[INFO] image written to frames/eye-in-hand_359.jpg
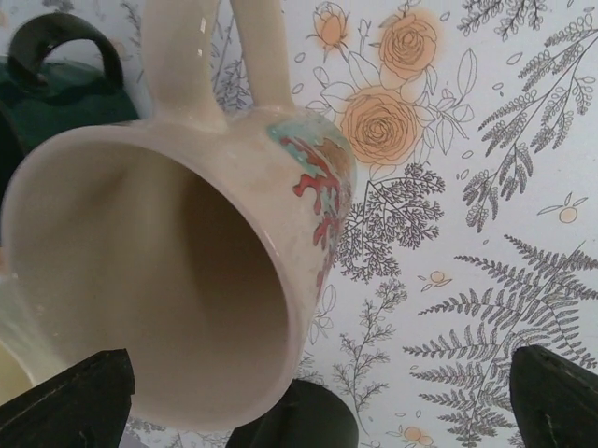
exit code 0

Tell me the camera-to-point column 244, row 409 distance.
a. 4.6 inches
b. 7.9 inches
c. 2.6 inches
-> a
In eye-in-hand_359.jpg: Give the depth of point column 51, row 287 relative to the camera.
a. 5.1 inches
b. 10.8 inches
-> a
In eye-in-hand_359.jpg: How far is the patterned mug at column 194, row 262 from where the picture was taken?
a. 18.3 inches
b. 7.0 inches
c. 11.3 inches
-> b
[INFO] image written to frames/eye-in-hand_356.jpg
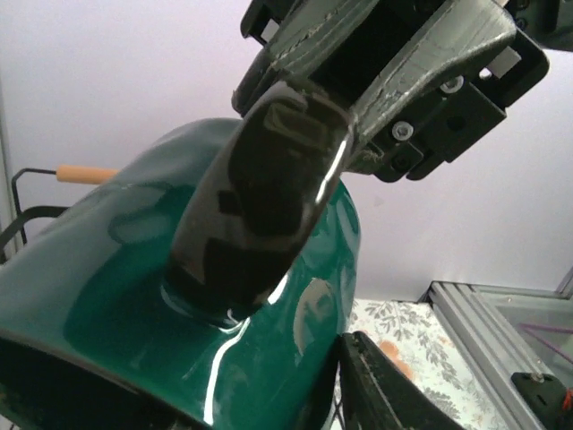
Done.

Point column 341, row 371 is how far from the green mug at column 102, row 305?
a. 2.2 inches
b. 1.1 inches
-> a
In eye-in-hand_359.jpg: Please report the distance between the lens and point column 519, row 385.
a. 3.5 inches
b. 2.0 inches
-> a
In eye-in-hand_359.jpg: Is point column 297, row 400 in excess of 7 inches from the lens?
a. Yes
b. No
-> a
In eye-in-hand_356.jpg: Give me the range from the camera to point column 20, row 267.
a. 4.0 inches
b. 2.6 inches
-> b
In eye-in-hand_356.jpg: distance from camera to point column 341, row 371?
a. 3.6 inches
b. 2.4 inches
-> a
